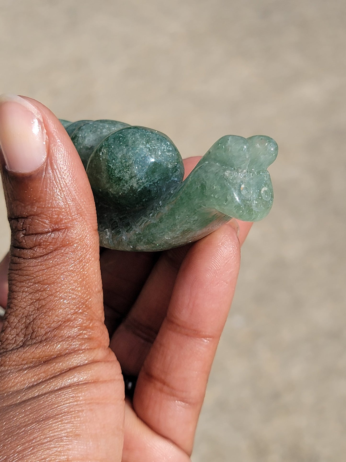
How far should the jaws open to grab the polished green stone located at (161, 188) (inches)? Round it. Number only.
1
